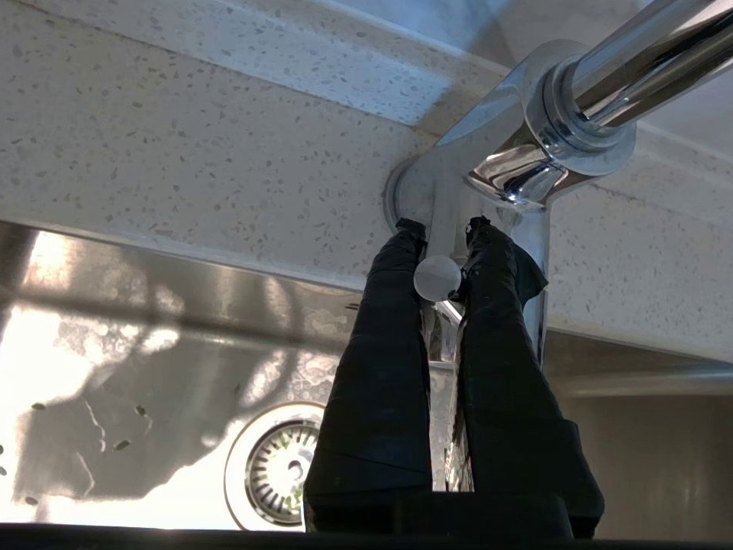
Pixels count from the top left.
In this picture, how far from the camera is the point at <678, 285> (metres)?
Roughly 0.281 m from the viewpoint.
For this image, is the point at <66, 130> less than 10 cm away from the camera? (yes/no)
No.
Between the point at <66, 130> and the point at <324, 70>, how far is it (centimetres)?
Around 10.2 cm, point to point.
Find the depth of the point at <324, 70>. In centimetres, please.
Estimated at 20.8 cm.
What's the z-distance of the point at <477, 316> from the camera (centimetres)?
The depth is 10.1 cm.
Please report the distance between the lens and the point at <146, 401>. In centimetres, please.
Approximately 37.2 cm.
